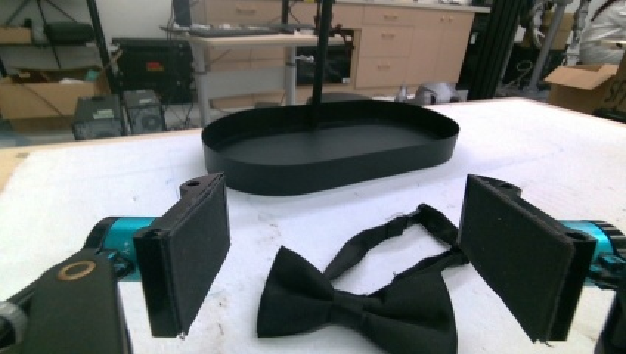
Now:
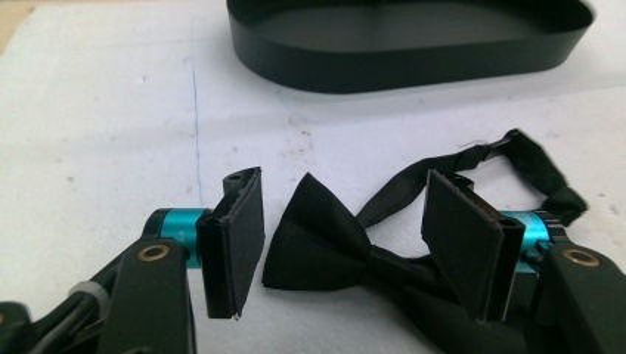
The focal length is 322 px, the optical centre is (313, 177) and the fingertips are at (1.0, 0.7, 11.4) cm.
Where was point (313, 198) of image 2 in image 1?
[288, 262]
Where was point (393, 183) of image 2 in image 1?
[344, 249]
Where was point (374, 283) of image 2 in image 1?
[340, 318]
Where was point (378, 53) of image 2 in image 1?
[320, 163]
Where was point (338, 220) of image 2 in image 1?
[308, 273]
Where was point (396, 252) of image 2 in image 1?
[354, 292]
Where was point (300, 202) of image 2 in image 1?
[278, 268]
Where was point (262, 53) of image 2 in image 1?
[232, 171]
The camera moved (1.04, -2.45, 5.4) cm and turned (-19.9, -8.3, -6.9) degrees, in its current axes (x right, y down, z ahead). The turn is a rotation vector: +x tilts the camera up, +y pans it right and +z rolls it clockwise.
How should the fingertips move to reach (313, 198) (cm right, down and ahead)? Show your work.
Same point in image 1: (288, 262)
Lens distortion: small
Without the rotation = (288, 262) rotated by (19.9, 8.3, 6.9) degrees = (332, 148)
Disparity in y = 148 - 198 = -50 px
Pixels from centre = 148 - 177 = -29 px
Depth = (focal length × move down - pixels from centre × move ahead) / disparity = (322 × (-2.45) - (-29) × 5.4) / (-50) = (-788.9 - (-156.6)) / (-50) = -632.3 / (-50) = 12.6 cm
Right of the camera = (x - centre x) × depth / focal length = (313 - 313) × 12.6 / 322 = 0.0 cm
Down from the camera = (y - centre y) × depth / focal length = (198 - 177) × 12.6 / 322 = 0.8 cm
Offset = (right, down, depth) - fingertips = (0.0, 0.8, 12.6) - (1.0, 0.7, 11.4) = (-1.0, 0.1, 1.2) cm
Would closing now pinch that exact spot? maybe
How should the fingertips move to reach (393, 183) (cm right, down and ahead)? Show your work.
Same point in image 1: (344, 249)
Lens distortion: small
Without the rotation = (344, 249) rotated by (19.9, 8.3, 6.9) degrees = (389, 142)
Disparity in y = 142 - 183 = -41 px
Pixels from centre = 142 - 177 = -35 px
Depth = (focal length × move down - pixels from centre × move ahead) / disparity = (322 × (-2.45) - (-35) × 5.4) / (-41) = (-788.9 - (-189)) / (-41) = -599.9 / (-41) = 14.6 cm
Right of the camera = (x - centre x) × depth / focal length = (393 - 313) × 14.6 / 322 = 3.6 cm
Down from the camera = (y - centre y) × depth / focal length = (183 - 177) × 14.6 / 322 = 0.3 cm
Offset = (right, down, depth) - fingertips = (3.6, 0.3, 14.6) - (1.0, 0.7, 11.4) = (2.6, -0.4, 3.2) cm
Would closing now pinch that exact spot? no
